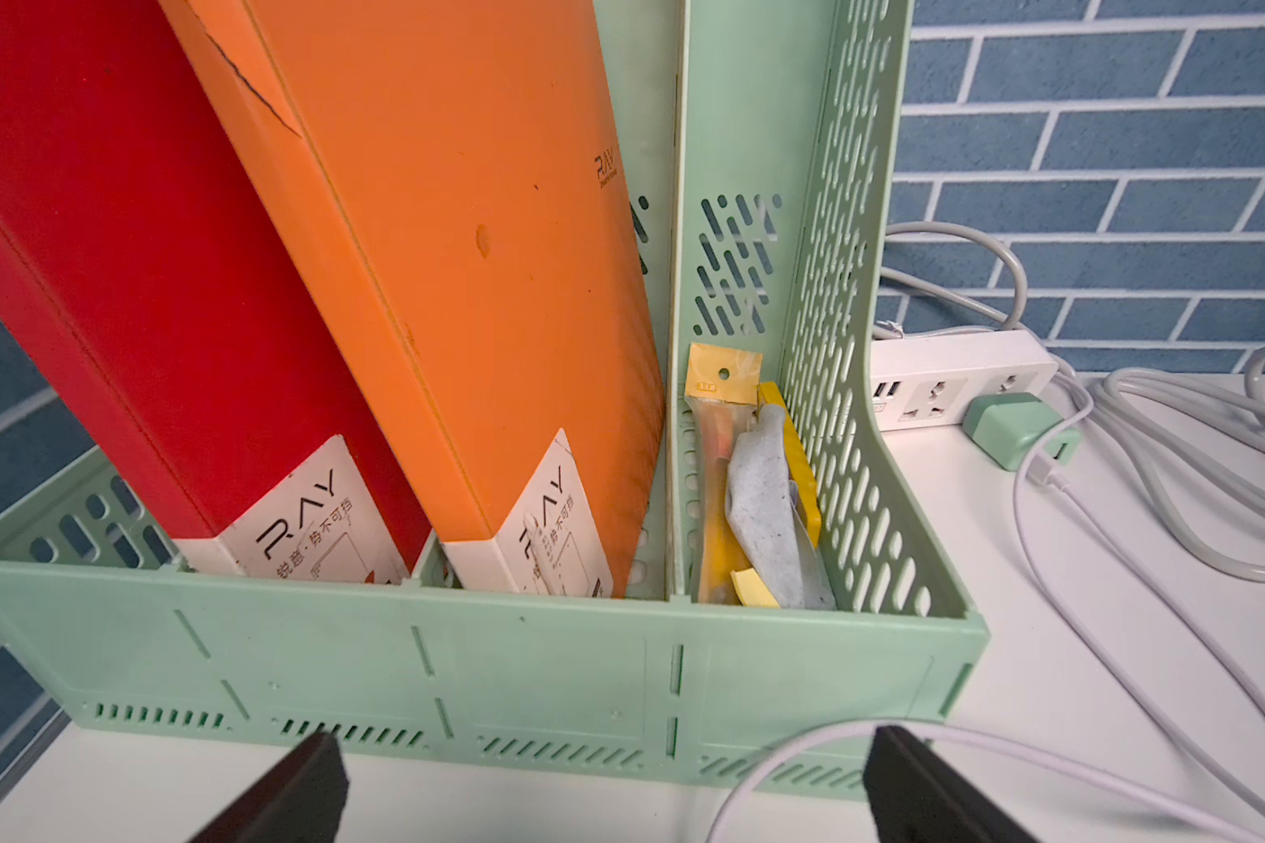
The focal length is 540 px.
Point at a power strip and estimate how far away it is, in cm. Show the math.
Location: (934, 374)
Opposite edges: (959, 333), (966, 409)
Apparent span = sqrt((966 - 959)^2 + (409 - 333)^2) = 76 px
Actual span: about 4.7 cm
Depth = focal length * actual span / apparent span = 540 * 4.7 / 76 = 33.4 cm
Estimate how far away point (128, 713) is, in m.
0.22
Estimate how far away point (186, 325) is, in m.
0.16
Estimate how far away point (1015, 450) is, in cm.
32.8
